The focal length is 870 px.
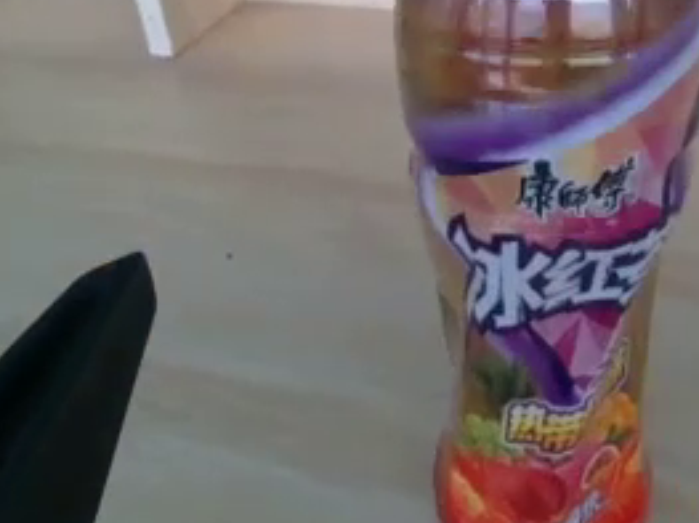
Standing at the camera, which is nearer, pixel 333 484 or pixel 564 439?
pixel 564 439

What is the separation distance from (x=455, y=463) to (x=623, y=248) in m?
0.096

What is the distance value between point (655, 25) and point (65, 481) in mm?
108

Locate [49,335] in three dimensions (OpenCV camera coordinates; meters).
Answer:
(-0.033, 0.009, 0.101)

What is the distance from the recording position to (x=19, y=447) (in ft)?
0.283

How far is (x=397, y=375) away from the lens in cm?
34.1

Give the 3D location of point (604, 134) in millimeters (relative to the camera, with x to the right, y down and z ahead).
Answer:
(43, -21, 145)

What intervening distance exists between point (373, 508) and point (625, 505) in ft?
0.300

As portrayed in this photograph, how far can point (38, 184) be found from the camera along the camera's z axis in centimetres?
49.6

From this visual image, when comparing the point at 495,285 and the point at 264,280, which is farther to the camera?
the point at 264,280

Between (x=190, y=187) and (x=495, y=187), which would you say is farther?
(x=190, y=187)

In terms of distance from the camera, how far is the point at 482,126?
150 mm

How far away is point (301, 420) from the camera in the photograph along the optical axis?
1.080 feet

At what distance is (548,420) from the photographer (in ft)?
0.655

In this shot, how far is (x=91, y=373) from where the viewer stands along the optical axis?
9.9 cm

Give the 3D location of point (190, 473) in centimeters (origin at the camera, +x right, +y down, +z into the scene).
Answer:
(-5.6, 7.7, 31.7)

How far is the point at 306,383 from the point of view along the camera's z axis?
0.344 metres

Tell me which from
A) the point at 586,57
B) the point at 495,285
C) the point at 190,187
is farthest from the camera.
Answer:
the point at 190,187

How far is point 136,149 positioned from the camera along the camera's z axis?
1.690ft

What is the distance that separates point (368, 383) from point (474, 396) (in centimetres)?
13.7

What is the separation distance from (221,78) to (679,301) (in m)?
0.336

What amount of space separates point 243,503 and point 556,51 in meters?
0.214

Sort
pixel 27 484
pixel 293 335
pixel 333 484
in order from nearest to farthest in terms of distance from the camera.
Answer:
1. pixel 27 484
2. pixel 333 484
3. pixel 293 335
